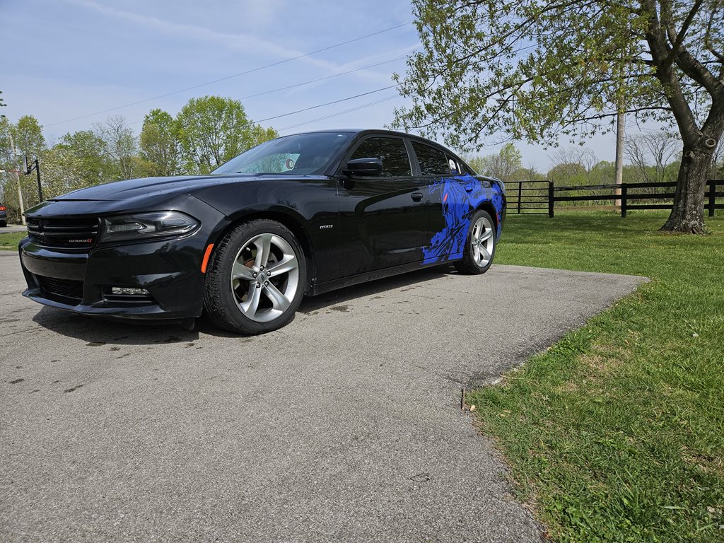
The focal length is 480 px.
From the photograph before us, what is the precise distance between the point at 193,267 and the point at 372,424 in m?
1.55

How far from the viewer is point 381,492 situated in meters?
1.58

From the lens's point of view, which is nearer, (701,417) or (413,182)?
(701,417)

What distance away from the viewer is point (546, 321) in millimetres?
3607

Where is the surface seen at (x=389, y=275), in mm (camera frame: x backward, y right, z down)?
(-4395, 253, 35)

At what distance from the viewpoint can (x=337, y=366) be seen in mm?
2713

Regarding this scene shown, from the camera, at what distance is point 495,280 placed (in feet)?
17.5

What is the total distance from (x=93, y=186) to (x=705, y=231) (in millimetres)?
11974

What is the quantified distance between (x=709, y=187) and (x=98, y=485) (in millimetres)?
18837

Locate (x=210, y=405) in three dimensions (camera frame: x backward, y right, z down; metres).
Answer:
(-2.23, -0.70, 0.62)

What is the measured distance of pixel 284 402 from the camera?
2252mm

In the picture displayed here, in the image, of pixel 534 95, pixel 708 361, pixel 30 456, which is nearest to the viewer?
pixel 30 456

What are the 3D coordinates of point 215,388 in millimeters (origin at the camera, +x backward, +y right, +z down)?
(-2420, -729, 585)

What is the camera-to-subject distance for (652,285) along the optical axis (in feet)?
15.6

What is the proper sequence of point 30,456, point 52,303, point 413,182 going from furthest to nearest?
point 413,182
point 52,303
point 30,456

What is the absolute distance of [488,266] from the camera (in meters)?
5.83

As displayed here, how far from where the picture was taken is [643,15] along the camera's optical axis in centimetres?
905

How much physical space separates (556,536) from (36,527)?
150cm

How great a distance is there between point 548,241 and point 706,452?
8954 millimetres

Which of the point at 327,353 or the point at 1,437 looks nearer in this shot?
the point at 1,437

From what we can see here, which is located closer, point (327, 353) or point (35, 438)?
point (35, 438)

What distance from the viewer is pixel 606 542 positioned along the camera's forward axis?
1.33 metres

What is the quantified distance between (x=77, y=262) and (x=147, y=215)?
1.79 feet
